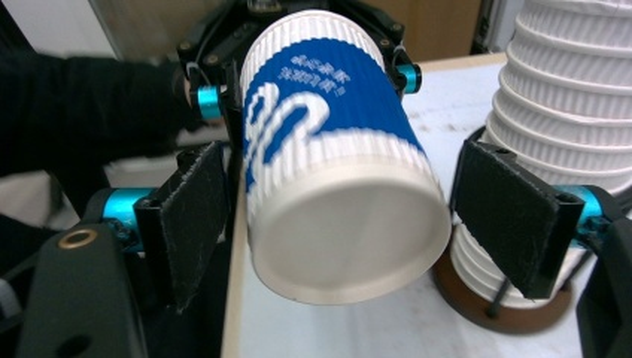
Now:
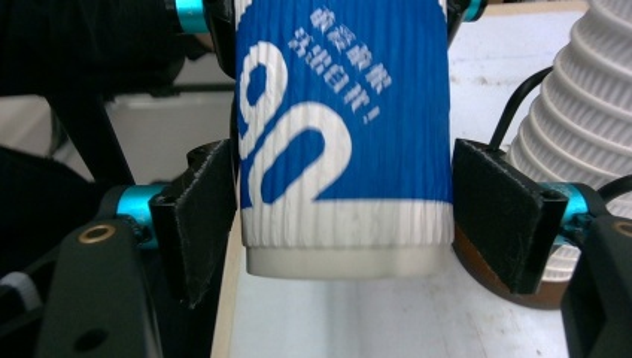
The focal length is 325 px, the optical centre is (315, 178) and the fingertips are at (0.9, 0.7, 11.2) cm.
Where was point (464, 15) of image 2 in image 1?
[404, 90]
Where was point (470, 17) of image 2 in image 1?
[411, 90]
